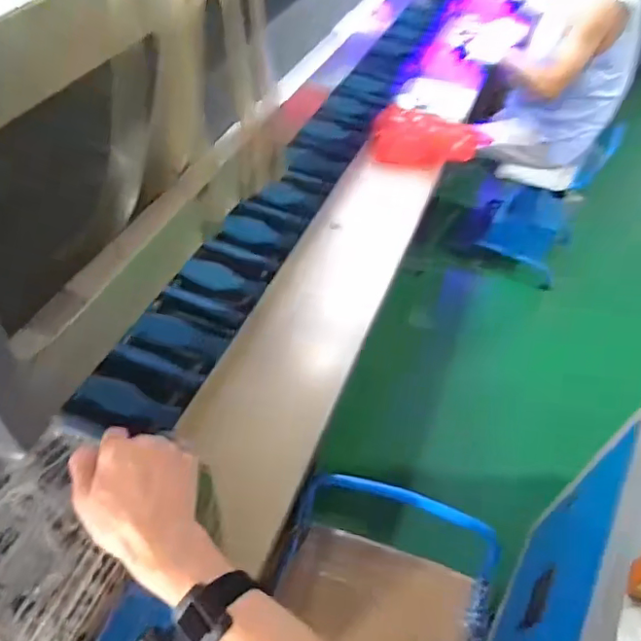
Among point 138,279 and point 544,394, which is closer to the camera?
point 138,279

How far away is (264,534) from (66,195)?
55.3 cm

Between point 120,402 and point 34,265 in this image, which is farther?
point 120,402

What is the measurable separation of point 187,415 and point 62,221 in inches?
16.28

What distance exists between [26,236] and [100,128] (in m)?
0.156

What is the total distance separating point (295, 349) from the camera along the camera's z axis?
105.3 centimetres

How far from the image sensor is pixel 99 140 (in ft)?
2.129

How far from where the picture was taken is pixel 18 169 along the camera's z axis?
1.931ft

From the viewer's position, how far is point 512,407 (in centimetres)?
156.6

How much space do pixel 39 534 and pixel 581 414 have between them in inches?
52.31

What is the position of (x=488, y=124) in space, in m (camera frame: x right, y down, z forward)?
(0.634, -0.743, 2.116)

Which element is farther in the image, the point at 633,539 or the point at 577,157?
the point at 577,157

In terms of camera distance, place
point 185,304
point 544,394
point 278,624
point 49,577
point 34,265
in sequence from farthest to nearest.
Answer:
point 544,394
point 185,304
point 34,265
point 49,577
point 278,624

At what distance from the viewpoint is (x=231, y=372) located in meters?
1.006

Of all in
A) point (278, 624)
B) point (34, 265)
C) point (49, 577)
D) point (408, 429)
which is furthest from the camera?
point (408, 429)

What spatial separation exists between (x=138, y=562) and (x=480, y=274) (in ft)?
6.474

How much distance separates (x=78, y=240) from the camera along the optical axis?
679 mm

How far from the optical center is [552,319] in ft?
5.031

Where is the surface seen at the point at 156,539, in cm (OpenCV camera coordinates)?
(-11.7, 15.6, 37.8)

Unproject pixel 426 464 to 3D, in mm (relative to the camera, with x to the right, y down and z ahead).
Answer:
(317, 433, 1644)

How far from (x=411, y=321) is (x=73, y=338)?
1.582 meters

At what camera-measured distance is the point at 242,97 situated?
78.8 cm

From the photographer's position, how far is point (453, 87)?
195.9cm
